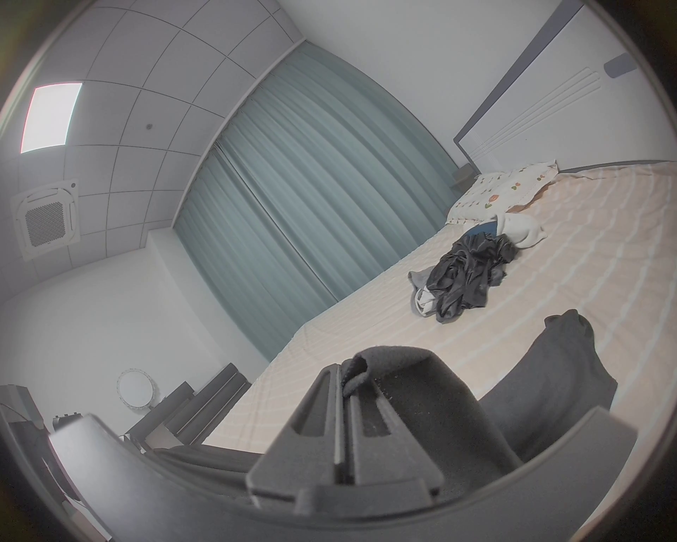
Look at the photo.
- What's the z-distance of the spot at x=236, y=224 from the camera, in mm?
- 2034 millimeters
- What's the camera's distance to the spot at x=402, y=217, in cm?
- 154.7 centimeters
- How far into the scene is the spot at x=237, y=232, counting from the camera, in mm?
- 2058 millimeters
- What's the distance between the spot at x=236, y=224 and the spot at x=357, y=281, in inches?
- 63.4 inches
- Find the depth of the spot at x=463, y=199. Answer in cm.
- 97.8 centimeters
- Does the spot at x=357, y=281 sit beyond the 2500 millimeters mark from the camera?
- no
